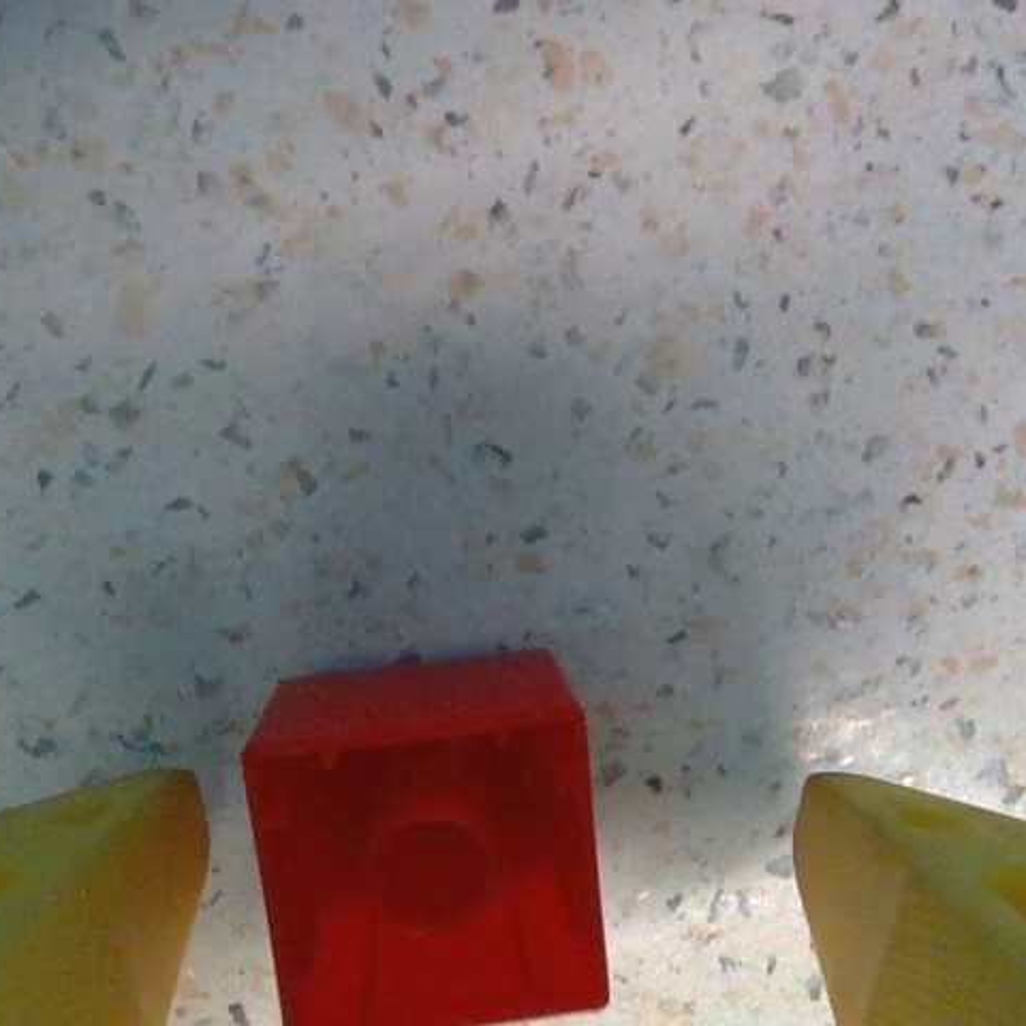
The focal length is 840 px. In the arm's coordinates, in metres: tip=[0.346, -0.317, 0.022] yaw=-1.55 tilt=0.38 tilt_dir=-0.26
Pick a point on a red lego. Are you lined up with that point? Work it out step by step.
Red lego: at (422, 802)
Where the gripper would land: (496, 817)
Offset right in the image ~ -0.009 m
Offset up in the image ~ 0.008 m
Image right, in the arm's axes = (cos(yaw), sin(yaw)) = (cos(-1.55), sin(-1.55)) = (0.021, -1.000)
Image up, in the arm's axes = (-sin(yaw), cos(yaw)) = (1.000, 0.021)
Move = offset right * image right + offset up * image up = -0.009 * (0.021, -1.000) + 0.008 * (1.000, 0.021) = (0.008, 0.009) m
New position = tip + move = (0.346, -0.317) + (0.008, 0.009) = (0.354, -0.308) m
Distance to move = sqrt(0.008**2 + 0.009**2) = 0.012 m
Lined up (within 0.02 m)? 0.012 < 0.02, so yes
